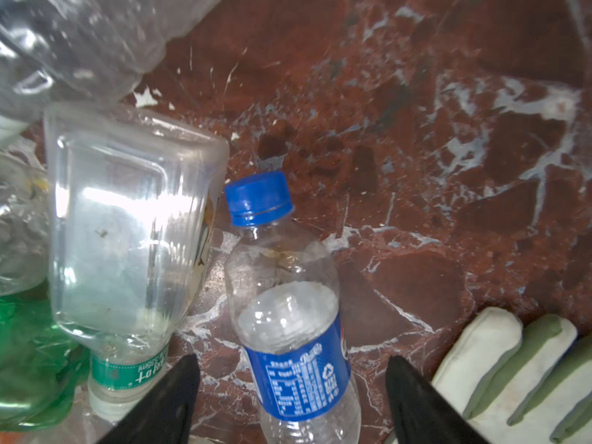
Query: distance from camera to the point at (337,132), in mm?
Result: 148mm
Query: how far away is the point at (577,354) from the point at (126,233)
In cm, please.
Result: 28.9cm
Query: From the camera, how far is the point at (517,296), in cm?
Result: 18.3cm
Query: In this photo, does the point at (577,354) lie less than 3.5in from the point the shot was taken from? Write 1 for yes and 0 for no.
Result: 0
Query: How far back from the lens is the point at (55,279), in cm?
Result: 9.9cm
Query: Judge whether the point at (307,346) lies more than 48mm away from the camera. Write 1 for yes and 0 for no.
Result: 1
